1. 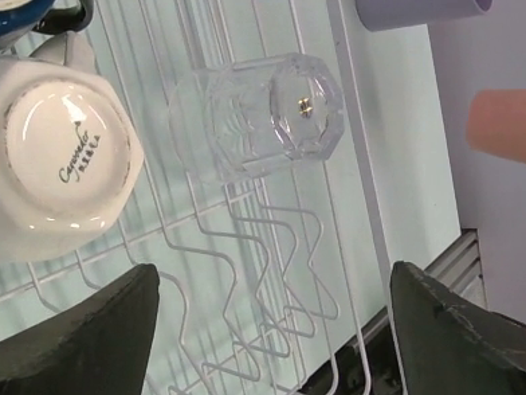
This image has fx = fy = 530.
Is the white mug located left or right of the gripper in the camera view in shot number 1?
left
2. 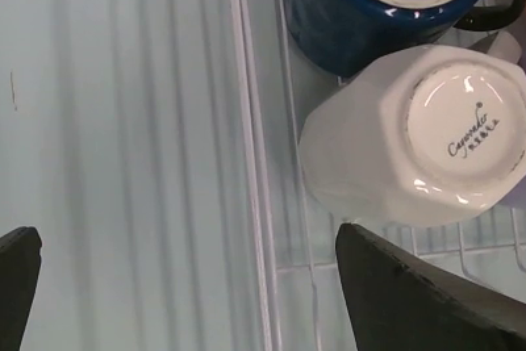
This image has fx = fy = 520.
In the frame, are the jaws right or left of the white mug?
left
